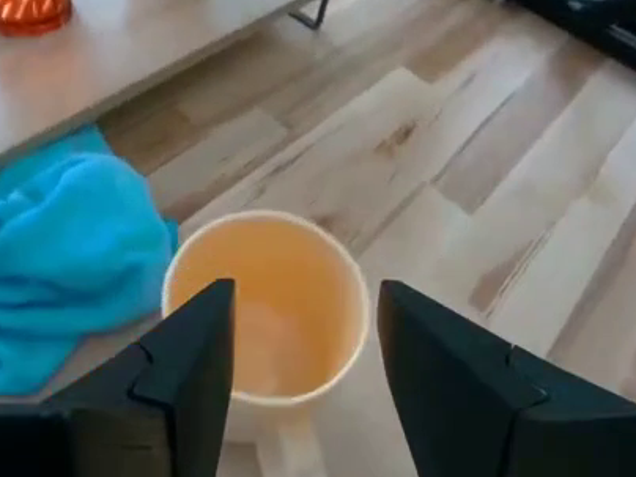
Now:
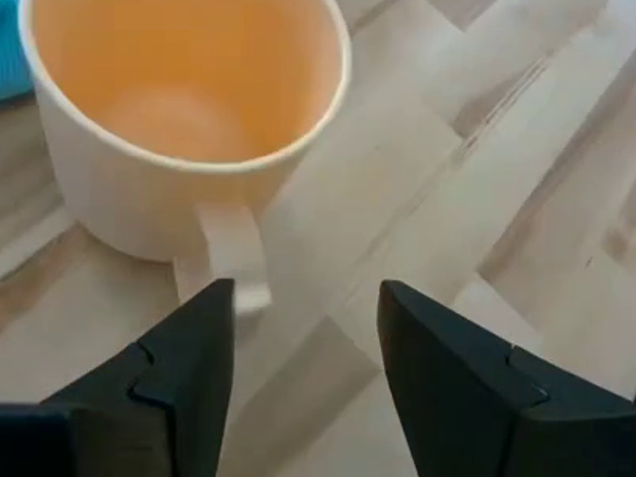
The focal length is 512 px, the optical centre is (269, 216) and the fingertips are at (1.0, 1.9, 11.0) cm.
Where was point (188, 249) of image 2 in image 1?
[268, 442]
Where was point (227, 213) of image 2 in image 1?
[295, 430]
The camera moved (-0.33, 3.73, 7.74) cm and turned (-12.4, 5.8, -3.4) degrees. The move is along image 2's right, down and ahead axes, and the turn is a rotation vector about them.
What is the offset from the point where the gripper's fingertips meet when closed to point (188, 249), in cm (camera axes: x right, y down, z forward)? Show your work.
In image 1: (268, 442)
Lens distortion: small
Corrected for the turn = (268, 442) rotated by (12.4, -5.8, 3.4) degrees = (208, 318)
Shift in y = 318 - 249 = 69 px
Pixels from centre = 318 - 216 = 102 px
Depth = (focal length × move down - pixels from centre × move ahead) / shift = (512 × 3.73 - 102 × 7.74) / 69 = (1909.76 - 789.48) / 69 = 1120.28 / 69 = 16.2 cm
Right of the camera = (x - centre x) × depth / focal length = (188 - 269) × 16.2 / 512 = -2.6 cm
Down from the camera = (y - centre y) × depth / focal length = (249 - 216) × 16.2 / 512 = 1.0 cm
Offset = (right, down, depth) - fingertips = (-2.6, 1.0, 16.2) - (1.0, 1.9, 11.0) = (-3.6, -0.9, 5.2) cm
Would the fingertips close on that exact spot? no
